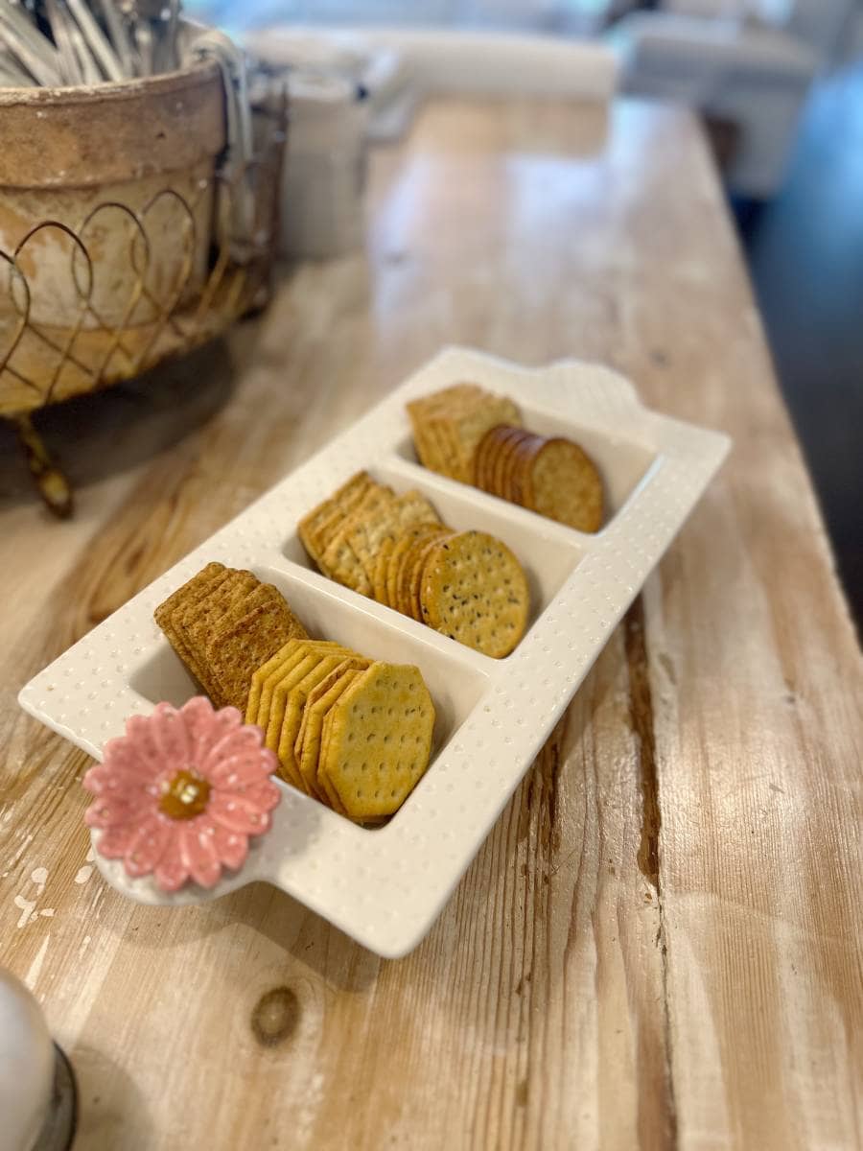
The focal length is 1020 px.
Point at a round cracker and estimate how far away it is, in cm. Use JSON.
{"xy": [476, 593], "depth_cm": 40.5}
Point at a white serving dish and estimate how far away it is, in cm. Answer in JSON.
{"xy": [455, 675], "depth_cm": 37.8}
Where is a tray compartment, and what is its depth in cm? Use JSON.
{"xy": [353, 633], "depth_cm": 39.9}
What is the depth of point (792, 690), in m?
0.452
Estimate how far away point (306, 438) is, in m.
0.579
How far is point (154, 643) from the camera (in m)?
0.373
